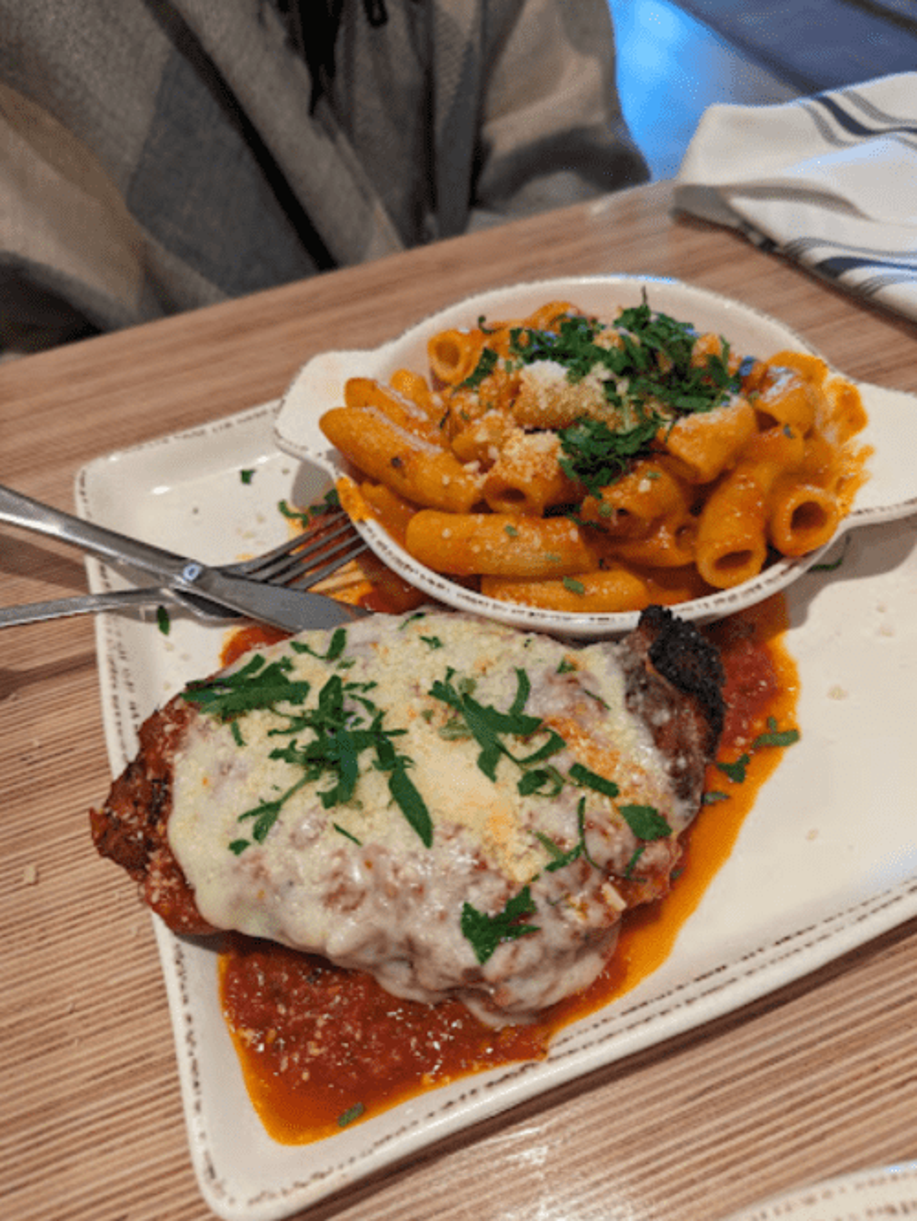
**Question:** Q: distance between the chicken parmesan at 428,800 and the red tomato sauce at 424,1047 (cm)? Digits only.
**Answer:** 6.7

**Question:** Which is closer: the red tomato sauce at 424,1047, the ziti pasta?
**Answer:** red tomato sauce

**Question:** what is distance between the point at 631,477 and the ziti pasta at 600,459
(Unit: cm) Digits only.
**Answer:** 1.1

**Question:** Give me the range from the camera to the chicken parmesan. (Unit: cm) Digits only.
**Answer:** 34.4

